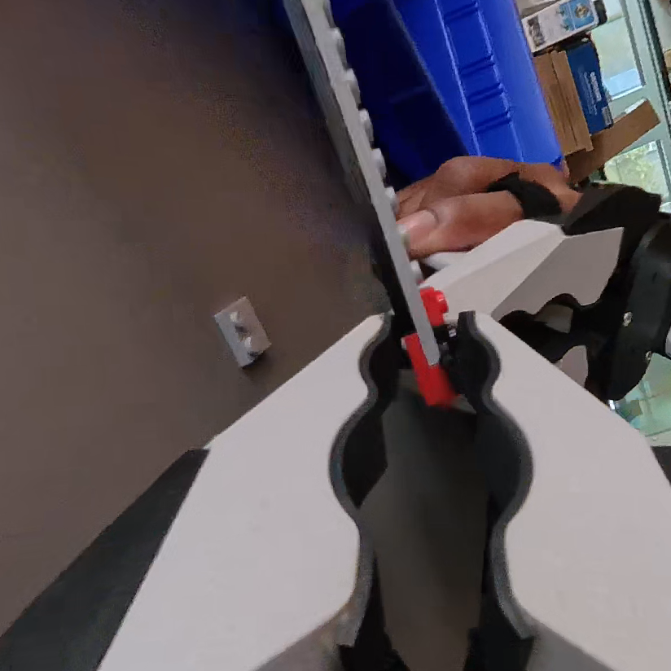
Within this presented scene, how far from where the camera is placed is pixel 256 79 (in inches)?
10.75

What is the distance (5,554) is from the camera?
0.109 meters

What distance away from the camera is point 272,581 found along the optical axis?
0.246 ft

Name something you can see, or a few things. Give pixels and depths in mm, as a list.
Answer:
- long grey studded Lego plate (313,15): 139 mm

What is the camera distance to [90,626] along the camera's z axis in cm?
7.3

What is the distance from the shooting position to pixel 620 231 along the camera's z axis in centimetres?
21.2

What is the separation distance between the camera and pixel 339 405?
0.104m

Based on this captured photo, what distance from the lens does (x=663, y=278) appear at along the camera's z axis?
0.244m

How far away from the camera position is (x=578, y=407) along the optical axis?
97 millimetres
